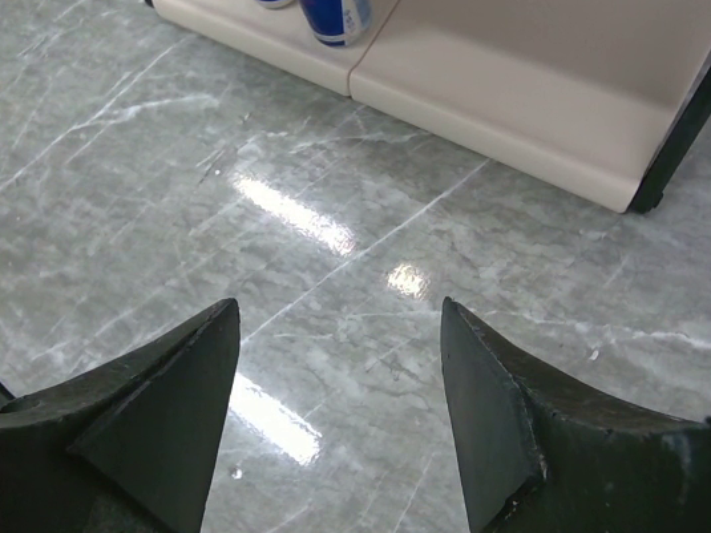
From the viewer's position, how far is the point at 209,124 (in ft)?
1.533

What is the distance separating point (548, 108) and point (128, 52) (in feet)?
1.333

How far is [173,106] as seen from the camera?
48.2 cm

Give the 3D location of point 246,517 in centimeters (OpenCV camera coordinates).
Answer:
(-7.7, 17.8, 37.5)

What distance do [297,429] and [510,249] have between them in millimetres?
203

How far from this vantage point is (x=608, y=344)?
1.142 feet

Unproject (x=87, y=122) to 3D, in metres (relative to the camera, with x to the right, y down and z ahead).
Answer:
(-0.262, -0.140, 0.503)

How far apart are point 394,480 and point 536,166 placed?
24.0 centimetres

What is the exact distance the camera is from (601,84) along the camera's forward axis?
0.366m

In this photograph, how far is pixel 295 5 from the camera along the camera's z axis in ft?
1.466

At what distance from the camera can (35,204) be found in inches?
19.39

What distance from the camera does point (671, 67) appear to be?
357mm

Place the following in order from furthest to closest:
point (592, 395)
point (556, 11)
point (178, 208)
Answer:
point (178, 208)
point (556, 11)
point (592, 395)

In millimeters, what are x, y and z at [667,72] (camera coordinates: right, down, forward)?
(218, -135, 357)

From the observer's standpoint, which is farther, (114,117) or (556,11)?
(114,117)

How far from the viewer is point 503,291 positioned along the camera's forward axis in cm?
37.2

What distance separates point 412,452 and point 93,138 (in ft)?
1.332

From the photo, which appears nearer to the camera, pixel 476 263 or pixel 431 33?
pixel 476 263

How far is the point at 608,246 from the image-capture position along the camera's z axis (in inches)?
14.30

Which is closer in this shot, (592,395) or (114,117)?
(592,395)

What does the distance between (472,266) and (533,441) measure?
1.038 ft

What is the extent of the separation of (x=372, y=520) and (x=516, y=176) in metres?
0.265

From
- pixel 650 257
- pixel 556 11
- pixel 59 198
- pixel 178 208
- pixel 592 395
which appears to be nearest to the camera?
pixel 592 395
